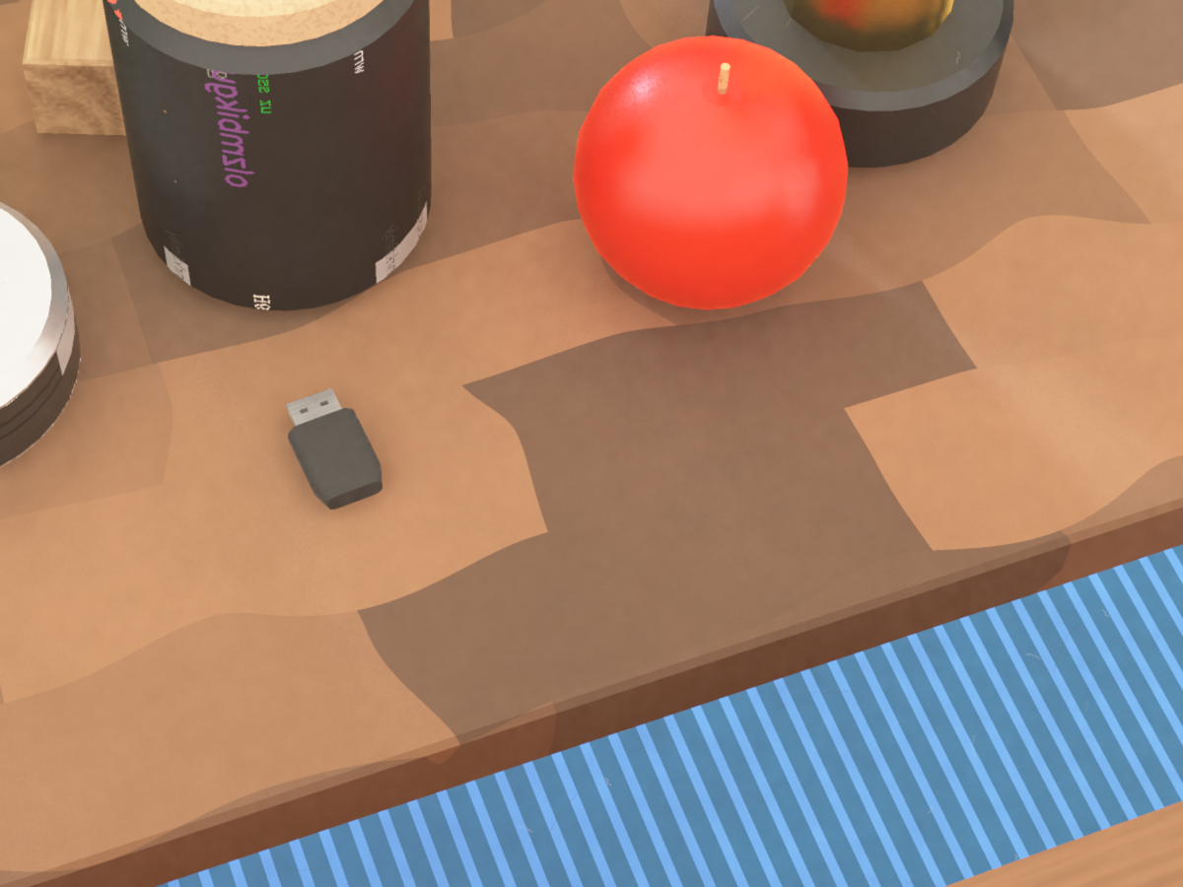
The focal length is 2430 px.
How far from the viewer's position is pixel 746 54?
684 millimetres

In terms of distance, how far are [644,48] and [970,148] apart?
109 millimetres

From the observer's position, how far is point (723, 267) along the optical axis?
0.68m

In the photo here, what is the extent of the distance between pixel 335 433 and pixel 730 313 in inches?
4.92

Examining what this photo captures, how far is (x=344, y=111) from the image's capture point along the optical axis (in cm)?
64.2

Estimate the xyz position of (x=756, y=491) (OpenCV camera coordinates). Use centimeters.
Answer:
(4.7, 1.4, 69.0)

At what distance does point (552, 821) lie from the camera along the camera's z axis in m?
1.58

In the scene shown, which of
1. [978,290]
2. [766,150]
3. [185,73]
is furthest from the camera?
[978,290]

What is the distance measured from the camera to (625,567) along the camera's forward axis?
67.4cm

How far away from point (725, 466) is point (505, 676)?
0.302 feet

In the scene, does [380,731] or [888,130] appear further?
[888,130]

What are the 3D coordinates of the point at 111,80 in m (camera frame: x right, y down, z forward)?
(-0.143, -0.108, 0.724)

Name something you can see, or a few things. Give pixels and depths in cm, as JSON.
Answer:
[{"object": "cube", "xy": [71, 69], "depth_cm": 72.0}]

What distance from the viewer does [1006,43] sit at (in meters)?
0.74

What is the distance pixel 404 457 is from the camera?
0.69m

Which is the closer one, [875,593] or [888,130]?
[875,593]

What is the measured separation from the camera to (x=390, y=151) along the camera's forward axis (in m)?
0.67

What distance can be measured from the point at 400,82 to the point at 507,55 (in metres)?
0.12
